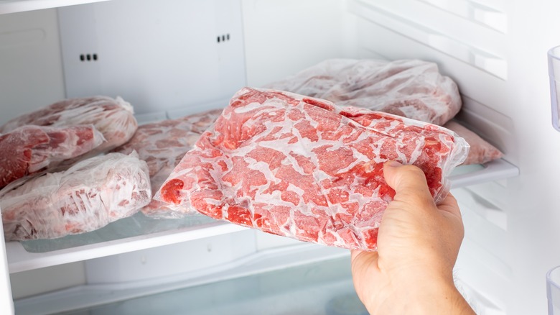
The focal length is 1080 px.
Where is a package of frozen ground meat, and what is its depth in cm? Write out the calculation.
Location: (307, 167)
Edges: (169, 176), (464, 157)
Size in the image = sqrt((464 - 169)**2 + (176 - 157)**2) = 296 px
Actual size ~ 25.8 cm
Depth = focal length * actual size / size in the image = 1080 * 25.8 / 296 = 94.1 cm
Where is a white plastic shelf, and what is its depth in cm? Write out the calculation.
Location: (174, 231)
Edges: (9, 259), (515, 170)
Size in the image = sqrt((515 - 9)**2 + (259 - 170)**2) = 514 px
Actual size ~ 46.3 cm
Depth = focal length * actual size / size in the image = 1080 * 46.3 / 514 = 97.3 cm
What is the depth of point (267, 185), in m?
0.939
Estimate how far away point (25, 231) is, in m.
0.969
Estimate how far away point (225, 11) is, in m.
1.236
